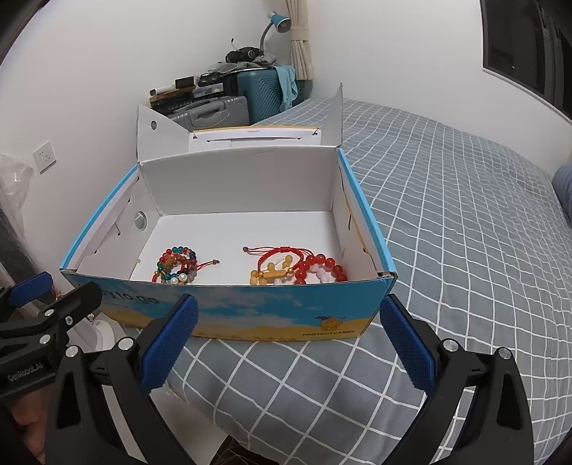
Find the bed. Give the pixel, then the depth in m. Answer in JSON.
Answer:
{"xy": [468, 234], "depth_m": 0.334}

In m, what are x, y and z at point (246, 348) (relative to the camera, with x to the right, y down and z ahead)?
(-0.043, 0.125, 0.218)

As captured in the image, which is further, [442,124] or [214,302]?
[442,124]

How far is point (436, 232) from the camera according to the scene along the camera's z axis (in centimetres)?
34.1

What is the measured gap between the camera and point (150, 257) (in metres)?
0.318

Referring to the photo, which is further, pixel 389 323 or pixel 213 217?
pixel 213 217

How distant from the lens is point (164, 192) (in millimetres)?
355

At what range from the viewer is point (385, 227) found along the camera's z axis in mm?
350

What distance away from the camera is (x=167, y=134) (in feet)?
1.339

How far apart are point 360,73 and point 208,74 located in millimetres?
793

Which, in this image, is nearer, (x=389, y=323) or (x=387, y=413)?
(x=389, y=323)

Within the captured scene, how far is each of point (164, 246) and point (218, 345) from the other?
7.77 inches

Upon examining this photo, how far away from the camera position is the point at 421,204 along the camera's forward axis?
409mm

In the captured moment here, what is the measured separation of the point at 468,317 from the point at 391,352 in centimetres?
13.0

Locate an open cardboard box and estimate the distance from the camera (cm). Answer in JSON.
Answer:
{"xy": [249, 315], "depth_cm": 17.5}

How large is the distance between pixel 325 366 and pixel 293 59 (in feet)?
4.366

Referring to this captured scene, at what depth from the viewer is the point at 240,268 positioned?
30.1 cm

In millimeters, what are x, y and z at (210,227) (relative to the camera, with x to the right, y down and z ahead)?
(-125, -8, 363)

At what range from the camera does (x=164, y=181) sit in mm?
340
